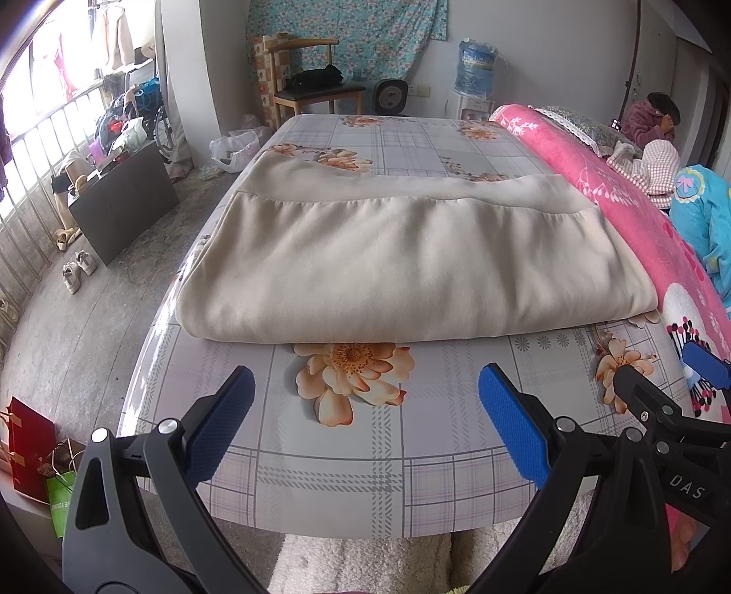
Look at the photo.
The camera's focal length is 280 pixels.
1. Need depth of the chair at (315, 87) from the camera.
115.9 cm
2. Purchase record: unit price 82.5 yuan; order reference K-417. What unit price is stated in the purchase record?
82.5 yuan
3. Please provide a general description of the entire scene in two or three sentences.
A large piece of beige fabric lies on a table with a plaid and floral covering, with a black and blue gripper in the foreground. Behind the table are a wooden chair, a teal patterned curtain and a large water bottle. A bed with pink bedding is on the right, and a railing with hanging clothes is on the left.
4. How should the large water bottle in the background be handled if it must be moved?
Keep it upright and use both hands.
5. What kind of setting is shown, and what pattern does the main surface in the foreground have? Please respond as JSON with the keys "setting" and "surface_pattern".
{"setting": "indoor living space", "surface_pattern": "plaid with flowers"}
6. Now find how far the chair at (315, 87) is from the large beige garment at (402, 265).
143.5 cm
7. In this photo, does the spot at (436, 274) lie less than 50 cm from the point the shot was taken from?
Yes
